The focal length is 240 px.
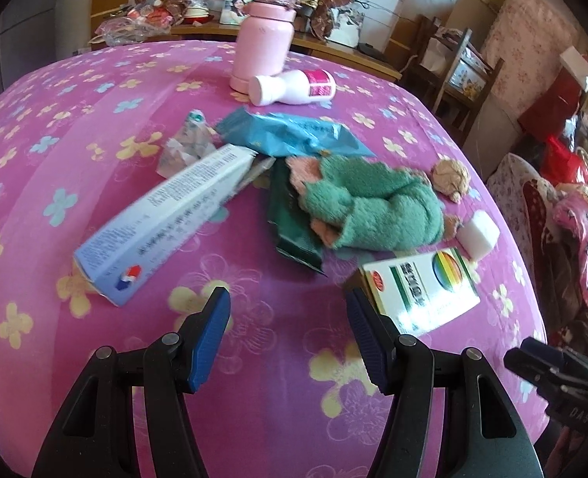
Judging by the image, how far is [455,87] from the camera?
96.1 centimetres

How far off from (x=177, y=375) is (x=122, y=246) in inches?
2.22

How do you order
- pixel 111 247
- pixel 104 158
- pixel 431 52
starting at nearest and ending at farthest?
pixel 111 247 < pixel 104 158 < pixel 431 52

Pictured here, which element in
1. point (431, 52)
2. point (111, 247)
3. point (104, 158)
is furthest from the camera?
point (431, 52)

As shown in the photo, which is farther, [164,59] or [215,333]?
[164,59]

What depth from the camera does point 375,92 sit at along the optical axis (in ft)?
1.430

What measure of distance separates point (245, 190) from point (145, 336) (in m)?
0.122

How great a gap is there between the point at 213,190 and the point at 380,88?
1.828ft

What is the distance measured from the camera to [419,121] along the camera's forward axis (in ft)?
1.349

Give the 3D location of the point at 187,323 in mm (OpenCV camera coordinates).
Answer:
(-43, 34, 86)

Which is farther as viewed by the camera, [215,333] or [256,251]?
[256,251]

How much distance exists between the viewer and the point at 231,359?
0.359 ft

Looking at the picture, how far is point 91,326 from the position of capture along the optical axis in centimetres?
9.2

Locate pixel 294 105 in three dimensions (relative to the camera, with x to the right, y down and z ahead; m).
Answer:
(0.001, -0.174, 0.280)

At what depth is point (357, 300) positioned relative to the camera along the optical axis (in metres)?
0.106

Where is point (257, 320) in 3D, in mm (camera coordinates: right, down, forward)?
(-20, 44, 125)

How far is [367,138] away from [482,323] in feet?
0.826

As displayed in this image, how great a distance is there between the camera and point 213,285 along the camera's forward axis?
129 mm

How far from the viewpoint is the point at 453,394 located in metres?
0.056

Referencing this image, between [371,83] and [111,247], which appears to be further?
[371,83]

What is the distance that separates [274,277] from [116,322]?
9.8 cm

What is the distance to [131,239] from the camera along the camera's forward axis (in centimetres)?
8.4

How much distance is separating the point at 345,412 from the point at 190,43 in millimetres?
721
